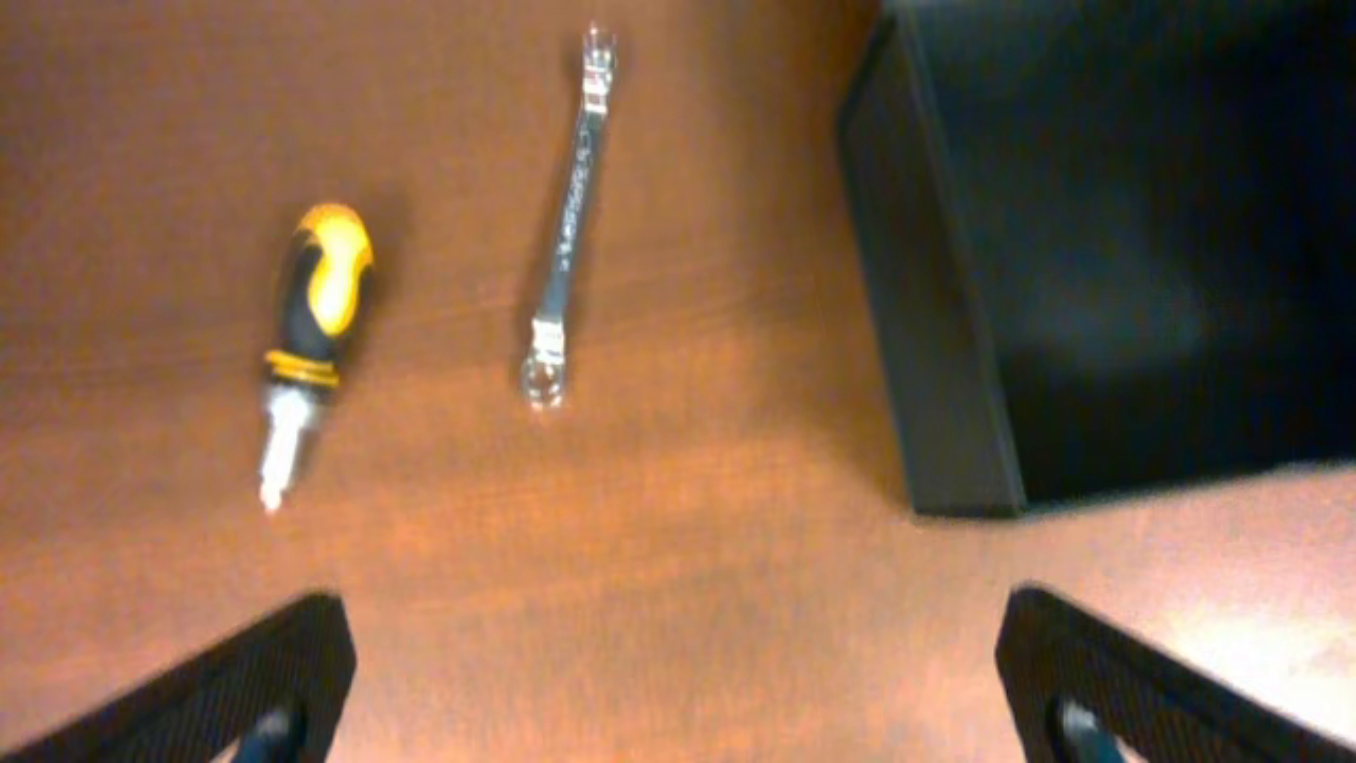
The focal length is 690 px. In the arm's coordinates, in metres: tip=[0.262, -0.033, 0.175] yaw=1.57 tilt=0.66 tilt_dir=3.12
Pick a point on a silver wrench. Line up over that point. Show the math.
Silver wrench: pixel (543, 367)
Where the gripper would land: (667, 559)
Gap right in the picture ≈ -0.053 m
Gap up in the picture ≈ 0.077 m
Picture right, in the arm's axes = (cos(yaw), sin(yaw)) = (cos(1.57), sin(1.57)) = (0.001, 1.000)
Picture up, in the arm's axes = (-sin(yaw), cos(yaw)) = (-1.000, 0.001)
Move = gap right * picture right + gap up * picture up = -0.053 * (0.001, 1.000) + 0.077 * (-1.000, 0.001) = (-0.077, -0.053) m
Goal = tip + move = (0.262, -0.033) + (-0.077, -0.053) = (0.185, -0.086) m
Length of the move = sqrt((-0.077)^2 + (-0.053)^2) = 0.093 m
Lined up before moving (within 0.02 m)? 0.093 >= 0.02, so no
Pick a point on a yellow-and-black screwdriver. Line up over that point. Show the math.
Yellow-and-black screwdriver: pixel (331, 246)
Where the gripper would land: (667, 559)
Gap right in the picture ≈ -0.133 m
Gap up in the picture ≈ 0.118 m
Picture right, in the arm's axes = (cos(yaw), sin(yaw)) = (cos(1.57), sin(1.57)) = (0.001, 1.000)
Picture up, in the arm's axes = (-sin(yaw), cos(yaw)) = (-1.000, 0.001)
Move = gap right * picture right + gap up * picture up = -0.133 * (0.001, 1.000) + 0.118 * (-1.000, 0.001) = (-0.118, -0.133) m
Goal = tip + move = (0.262, -0.033) + (-0.118, -0.133) = (0.144, -0.166) m
Length of the move = sqrt((-0.118)^2 + (-0.133)^2) = 0.178 m
Lined up before moving (within 0.02 m)? 0.178 >= 0.02, so no
